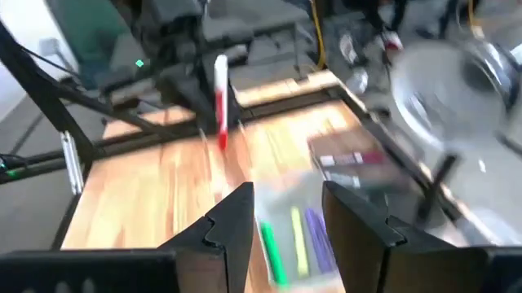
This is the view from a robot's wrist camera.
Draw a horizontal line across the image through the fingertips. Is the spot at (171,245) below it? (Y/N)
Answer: Y
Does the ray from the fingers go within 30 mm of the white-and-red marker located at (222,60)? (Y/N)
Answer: N
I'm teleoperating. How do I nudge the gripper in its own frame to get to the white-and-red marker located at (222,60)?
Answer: 59 mm to the left, then 42 mm up, then 216 mm forward
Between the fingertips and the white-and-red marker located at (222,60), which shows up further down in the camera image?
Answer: the fingertips
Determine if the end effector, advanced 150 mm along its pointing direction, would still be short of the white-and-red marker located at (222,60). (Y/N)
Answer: Y
